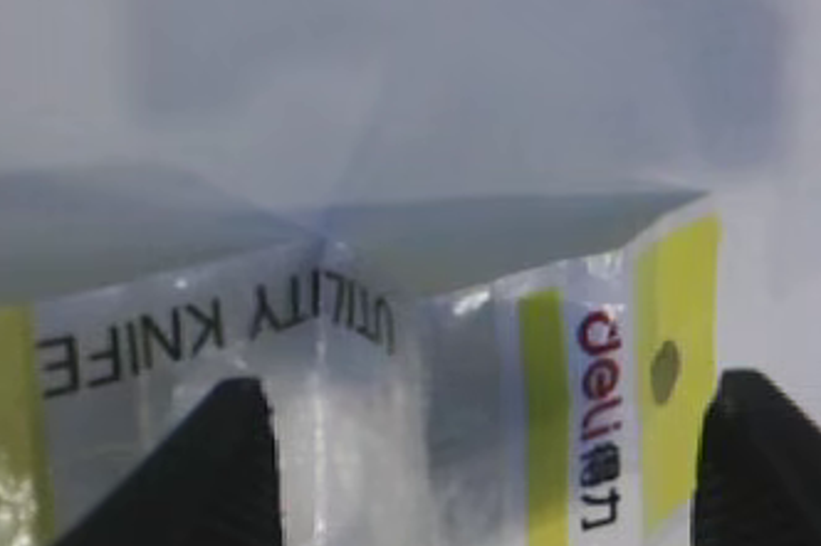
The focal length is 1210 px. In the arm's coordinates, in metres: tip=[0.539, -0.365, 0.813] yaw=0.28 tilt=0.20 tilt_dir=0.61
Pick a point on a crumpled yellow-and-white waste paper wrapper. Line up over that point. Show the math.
Crumpled yellow-and-white waste paper wrapper: at (443, 401)
Where the gripper would land: (479, 404)
Offset right in the picture ≈ -0.003 m
Offset up in the picture ≈ 0.001 m
Picture right, in the arm's axes = (cos(yaw), sin(yaw)) = (cos(0.28), sin(0.28)) = (0.961, 0.276)
Picture up, in the arm's axes = (-sin(yaw), cos(yaw)) = (-0.276, 0.961)
Move = offset right * picture right + offset up * picture up = -0.003 * (0.961, 0.276) + 0.001 * (-0.276, 0.961) = (-0.003, 0.000) m
Goal = tip + move = (0.539, -0.365) + (-0.003, 0.000) = (0.536, -0.365) m
Distance to move = sqrt((-0.003)^2 + 0.000^2) = 0.003 m
Lined up already (within 0.02 m)? 0.003 < 0.02, so yes
